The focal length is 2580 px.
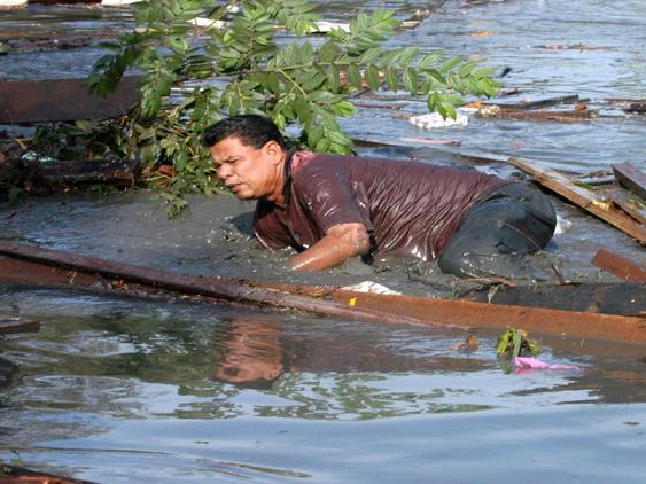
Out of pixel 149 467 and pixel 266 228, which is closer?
pixel 149 467

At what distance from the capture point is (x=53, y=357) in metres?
10.0

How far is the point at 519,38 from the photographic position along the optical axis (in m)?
35.2

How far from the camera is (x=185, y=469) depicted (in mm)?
7157

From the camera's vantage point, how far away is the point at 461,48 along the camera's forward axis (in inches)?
1292

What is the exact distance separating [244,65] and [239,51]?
0.64 feet

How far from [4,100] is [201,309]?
7.23m

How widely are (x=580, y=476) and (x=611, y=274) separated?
251 inches

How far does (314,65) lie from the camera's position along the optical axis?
638 inches

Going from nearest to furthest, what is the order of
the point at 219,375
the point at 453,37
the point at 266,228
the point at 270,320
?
1. the point at 219,375
2. the point at 270,320
3. the point at 266,228
4. the point at 453,37

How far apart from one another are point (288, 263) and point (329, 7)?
30.3 meters

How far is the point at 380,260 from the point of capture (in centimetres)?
1357

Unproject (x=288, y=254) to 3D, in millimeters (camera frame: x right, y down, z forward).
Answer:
(-186, 65, 13936)

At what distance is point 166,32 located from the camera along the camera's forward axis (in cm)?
1649

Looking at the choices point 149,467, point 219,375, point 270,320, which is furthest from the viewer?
point 270,320

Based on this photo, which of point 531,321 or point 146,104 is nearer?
point 531,321

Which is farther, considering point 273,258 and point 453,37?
point 453,37

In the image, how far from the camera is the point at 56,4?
146 ft

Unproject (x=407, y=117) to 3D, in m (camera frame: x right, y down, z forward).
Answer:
(0.75, -1.10, 22.71)

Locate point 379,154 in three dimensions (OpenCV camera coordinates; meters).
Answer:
(0.41, -0.64, 18.72)

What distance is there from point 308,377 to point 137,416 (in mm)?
1298

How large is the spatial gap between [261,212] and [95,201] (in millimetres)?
3370

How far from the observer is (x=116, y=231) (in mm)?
15553
